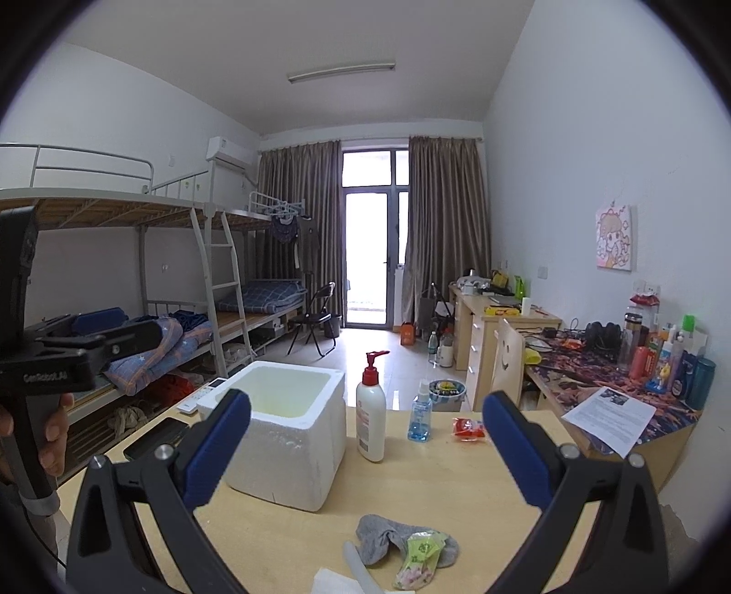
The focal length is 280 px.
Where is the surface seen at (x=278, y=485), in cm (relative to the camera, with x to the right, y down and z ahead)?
(-11.9, 23.7, 31.5)

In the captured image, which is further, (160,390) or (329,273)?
(329,273)

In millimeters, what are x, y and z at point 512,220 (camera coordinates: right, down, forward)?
(1488, -920, 2471)

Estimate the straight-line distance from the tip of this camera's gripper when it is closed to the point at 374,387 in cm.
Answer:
31.1

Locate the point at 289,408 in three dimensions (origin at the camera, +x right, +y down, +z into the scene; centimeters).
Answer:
(-13.5, 17.2, 46.3)

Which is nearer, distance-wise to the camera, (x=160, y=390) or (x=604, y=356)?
(x=604, y=356)

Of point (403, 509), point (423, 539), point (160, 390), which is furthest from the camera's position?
point (160, 390)

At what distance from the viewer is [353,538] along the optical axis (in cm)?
27.7

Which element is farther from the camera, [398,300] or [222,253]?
[398,300]

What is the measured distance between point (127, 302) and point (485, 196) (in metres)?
4.305

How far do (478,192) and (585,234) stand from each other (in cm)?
238.8

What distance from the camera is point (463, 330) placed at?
2.480 m

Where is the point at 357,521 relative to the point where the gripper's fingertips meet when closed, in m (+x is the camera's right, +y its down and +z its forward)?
(-0.014, 0.255, 0.180)

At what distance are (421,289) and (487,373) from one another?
205.2cm

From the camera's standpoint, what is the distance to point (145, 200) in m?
1.161

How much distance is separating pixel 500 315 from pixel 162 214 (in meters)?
2.565

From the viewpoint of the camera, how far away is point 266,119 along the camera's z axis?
122.99 inches

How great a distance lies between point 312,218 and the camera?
3.651m

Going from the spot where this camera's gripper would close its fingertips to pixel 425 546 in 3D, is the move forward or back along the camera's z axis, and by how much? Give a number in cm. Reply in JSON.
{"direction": "forward", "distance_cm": 9.1}

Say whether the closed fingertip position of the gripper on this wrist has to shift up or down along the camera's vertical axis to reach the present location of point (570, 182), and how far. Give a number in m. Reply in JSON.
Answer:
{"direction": "up", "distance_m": 0.837}

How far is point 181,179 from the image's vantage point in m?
1.772

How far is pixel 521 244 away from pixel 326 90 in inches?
110.27

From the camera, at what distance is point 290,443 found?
0.294 m

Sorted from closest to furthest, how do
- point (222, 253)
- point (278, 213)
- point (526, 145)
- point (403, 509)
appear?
point (403, 509)
point (526, 145)
point (278, 213)
point (222, 253)

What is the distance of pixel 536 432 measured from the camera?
0.243 ft

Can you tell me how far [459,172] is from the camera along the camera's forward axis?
3.275 meters

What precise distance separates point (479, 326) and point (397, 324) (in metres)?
2.186
